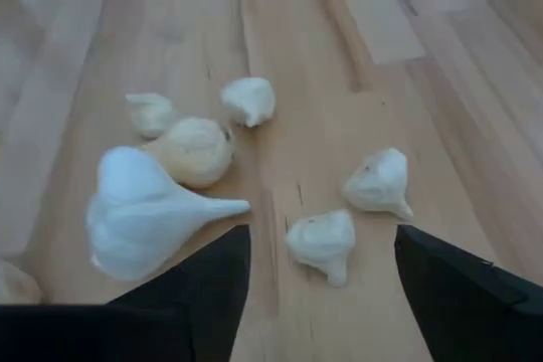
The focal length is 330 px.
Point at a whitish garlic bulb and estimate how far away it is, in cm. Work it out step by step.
Location: (320, 237)
Endpoints: (316, 216), (332, 285)
Apparent size = sqrt((332 - 316)^2 + (285 - 216)^2) = 71 px
True size ≈ 3.4 cm
Depth = focal length * true size / apparent size = 330 * 3.4 / 71 = 15.8 cm
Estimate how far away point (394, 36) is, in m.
0.259
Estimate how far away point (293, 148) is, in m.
0.206
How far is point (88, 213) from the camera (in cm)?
13.9
